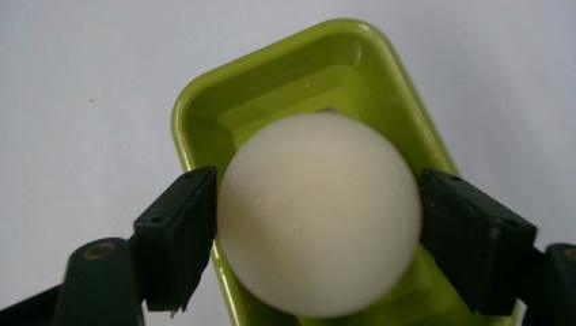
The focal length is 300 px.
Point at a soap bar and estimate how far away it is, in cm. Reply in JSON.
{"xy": [321, 207], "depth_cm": 7.4}
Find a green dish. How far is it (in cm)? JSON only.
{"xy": [333, 68], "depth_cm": 13.2}
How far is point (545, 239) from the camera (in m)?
0.127
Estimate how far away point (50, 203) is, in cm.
16.1
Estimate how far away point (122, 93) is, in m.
0.167
